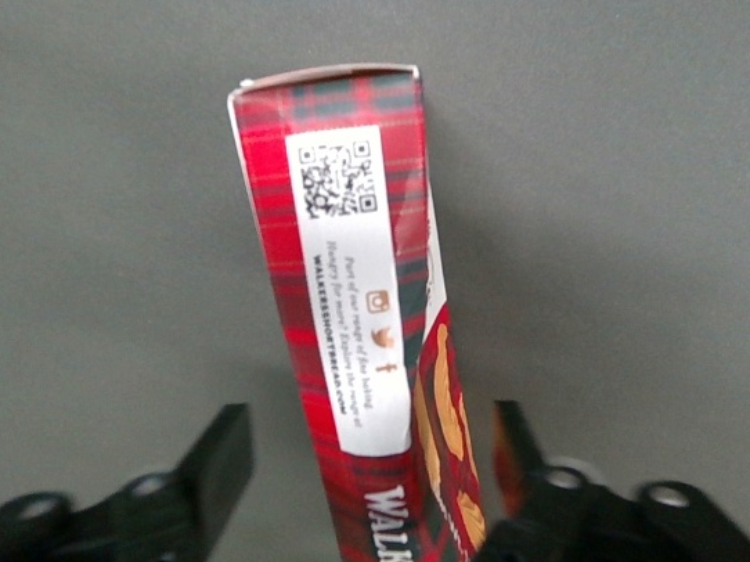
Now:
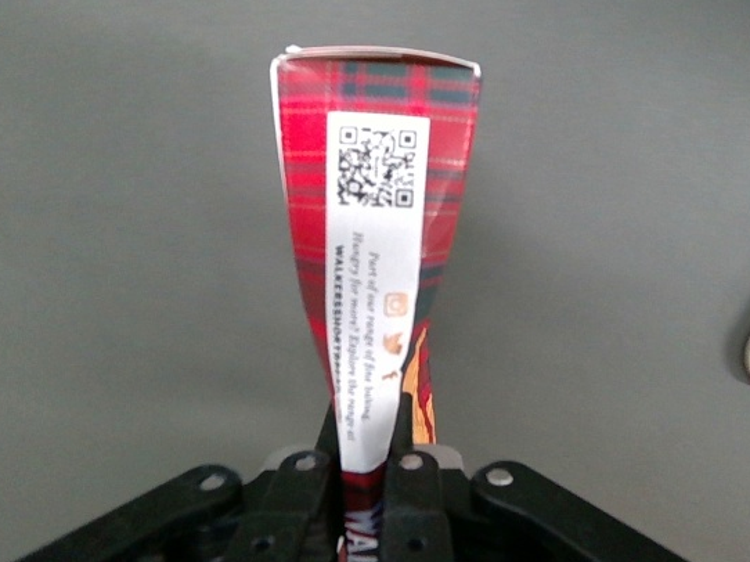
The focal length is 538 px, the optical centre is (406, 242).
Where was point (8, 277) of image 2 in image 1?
[21, 308]
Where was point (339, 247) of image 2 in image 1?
moved
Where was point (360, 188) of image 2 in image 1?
moved
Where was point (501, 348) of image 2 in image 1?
[712, 407]
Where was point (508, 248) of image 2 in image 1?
[731, 257]
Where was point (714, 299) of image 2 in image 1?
out of view
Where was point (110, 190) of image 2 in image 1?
[149, 184]
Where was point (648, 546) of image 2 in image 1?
on the gripper
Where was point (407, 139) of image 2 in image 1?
moved
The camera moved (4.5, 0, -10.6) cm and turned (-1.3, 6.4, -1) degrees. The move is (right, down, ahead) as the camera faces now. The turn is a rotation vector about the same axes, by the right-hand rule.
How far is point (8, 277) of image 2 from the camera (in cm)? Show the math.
Match in image 1: (21, 308)
Lens distortion: small
With the camera's turn undone = (21, 308) rotated by (1.3, -6.4, 1) degrees = (-78, 293)
Parallax in x = -78 - 8 = -86 px
Pixels from centre = -78 - 406 = -484 px
Depth = (focal length * move right - pixels from centre * move ahead) / parallax = (538 * 4.5 - (-484) * (-10.6)) / (-86) = (2421 - 5130.4) / (-86) = -2709.4 / (-86) = 31.5 cm
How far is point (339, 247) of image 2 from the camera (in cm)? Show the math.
Match in image 1: it moved, so can't triangulate
Estimated depth ≈ 10.3 cm
